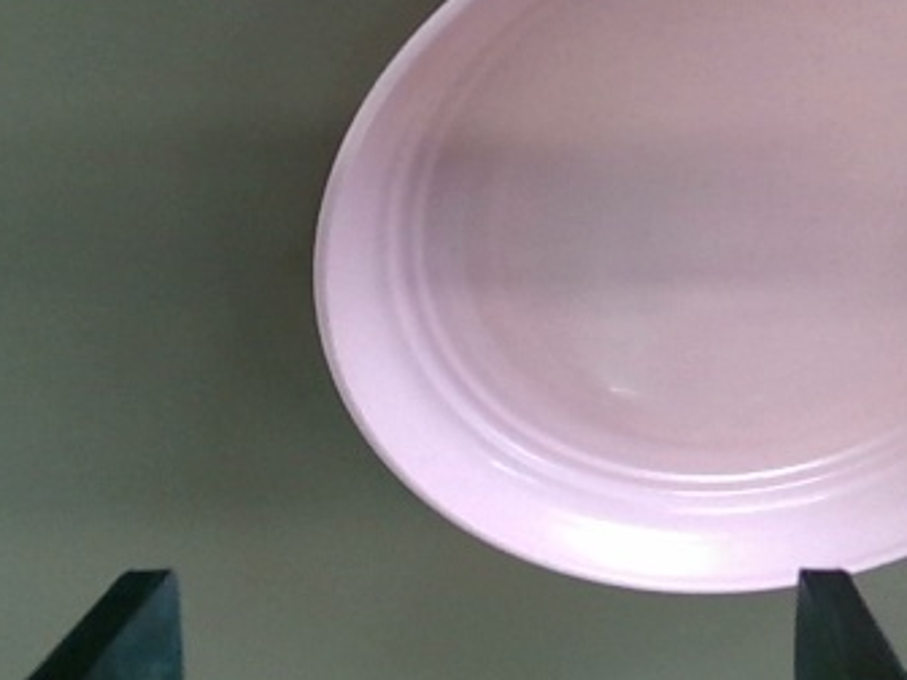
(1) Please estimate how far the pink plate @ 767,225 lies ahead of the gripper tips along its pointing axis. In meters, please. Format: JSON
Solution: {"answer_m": 0.090}
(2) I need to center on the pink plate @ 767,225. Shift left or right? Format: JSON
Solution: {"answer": "right"}
